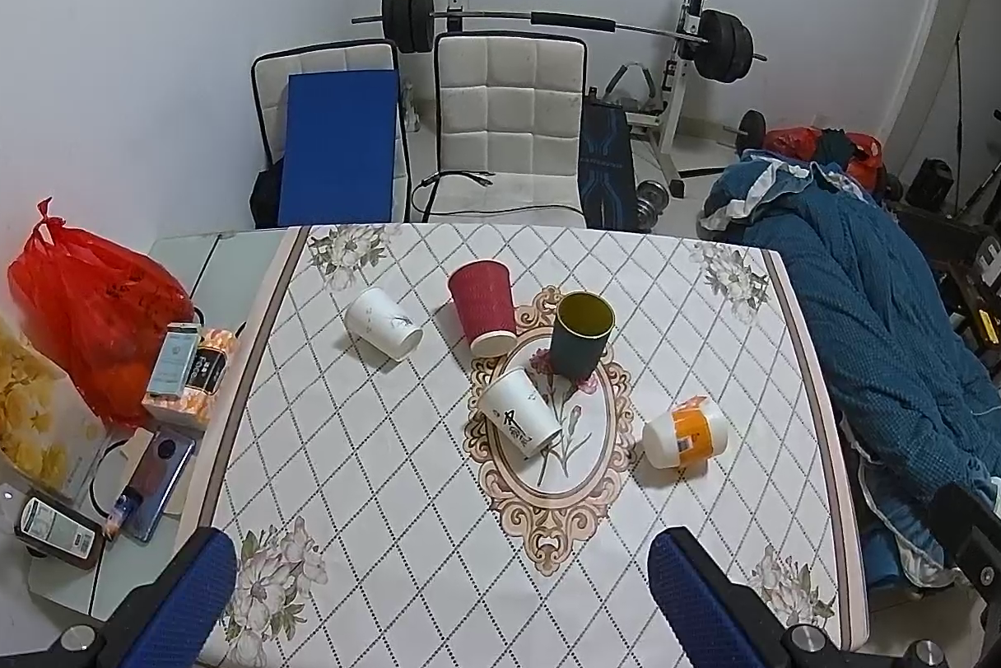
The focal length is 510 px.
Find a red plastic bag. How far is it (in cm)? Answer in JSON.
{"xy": [99, 304], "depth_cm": 57.4}
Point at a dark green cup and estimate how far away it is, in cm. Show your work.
Location: (584, 319)
Opposite edges: (561, 376), (594, 295)
Size in the image = sqrt((594 - 561)^2 + (376 - 295)^2) = 87 px
Actual size ≈ 11.4 cm
Depth = focal length * actual size / size in the image = 510 * 11.4 / 87 = 66.8 cm
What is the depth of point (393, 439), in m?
0.630
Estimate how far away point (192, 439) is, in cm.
63.2
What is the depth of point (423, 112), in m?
2.144
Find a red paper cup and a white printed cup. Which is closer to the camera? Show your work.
Red paper cup: at (478, 285), depth ≈ 65.7 cm
White printed cup: at (524, 419), depth ≈ 57.2 cm
Comparison: 57.2 < 65.7
Closer to the camera: white printed cup
